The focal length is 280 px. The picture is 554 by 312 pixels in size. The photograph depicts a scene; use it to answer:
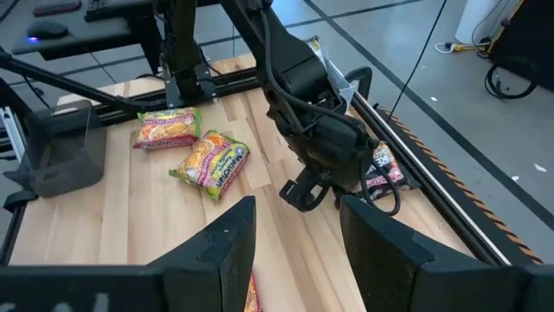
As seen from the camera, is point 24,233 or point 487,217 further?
point 487,217

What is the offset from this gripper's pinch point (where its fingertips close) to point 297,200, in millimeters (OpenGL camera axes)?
(27, -49, -348)

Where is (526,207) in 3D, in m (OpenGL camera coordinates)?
(1.299, -0.248, -1.430)

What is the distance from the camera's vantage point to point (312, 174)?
0.44 m

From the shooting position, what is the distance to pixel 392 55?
97.41 inches

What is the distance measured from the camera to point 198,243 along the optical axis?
67 millimetres

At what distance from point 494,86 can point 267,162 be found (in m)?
2.26

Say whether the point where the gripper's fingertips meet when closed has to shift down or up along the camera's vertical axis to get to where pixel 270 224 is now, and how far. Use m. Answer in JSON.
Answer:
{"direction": "down", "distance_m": 0.096}

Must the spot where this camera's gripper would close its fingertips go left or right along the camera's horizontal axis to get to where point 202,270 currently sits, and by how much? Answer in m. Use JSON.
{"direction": "left", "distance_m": 0.024}

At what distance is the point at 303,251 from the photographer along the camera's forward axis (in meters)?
0.46

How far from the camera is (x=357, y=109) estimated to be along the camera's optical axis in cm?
67.0

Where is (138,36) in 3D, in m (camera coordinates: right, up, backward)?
(-0.453, 0.409, -0.932)

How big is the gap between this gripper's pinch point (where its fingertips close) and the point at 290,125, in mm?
253

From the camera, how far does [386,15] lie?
303.5cm

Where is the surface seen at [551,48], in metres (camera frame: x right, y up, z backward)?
(1.846, 0.733, -1.857)

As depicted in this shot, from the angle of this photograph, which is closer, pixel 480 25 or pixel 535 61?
pixel 535 61

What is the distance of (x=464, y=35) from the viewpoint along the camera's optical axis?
8.305 feet

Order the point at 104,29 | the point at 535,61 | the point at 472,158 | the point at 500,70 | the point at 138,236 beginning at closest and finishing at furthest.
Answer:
the point at 138,236 → the point at 104,29 → the point at 472,158 → the point at 535,61 → the point at 500,70

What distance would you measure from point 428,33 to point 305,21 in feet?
4.06

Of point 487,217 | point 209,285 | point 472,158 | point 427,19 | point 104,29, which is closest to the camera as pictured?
point 209,285

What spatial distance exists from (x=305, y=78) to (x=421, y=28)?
3091mm

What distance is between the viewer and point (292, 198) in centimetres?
46.1

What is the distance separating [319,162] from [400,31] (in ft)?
9.72

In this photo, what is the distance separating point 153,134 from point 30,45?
635mm

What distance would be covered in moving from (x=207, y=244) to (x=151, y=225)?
493mm

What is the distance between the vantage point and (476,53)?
243.2 centimetres

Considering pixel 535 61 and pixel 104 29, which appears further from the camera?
pixel 535 61
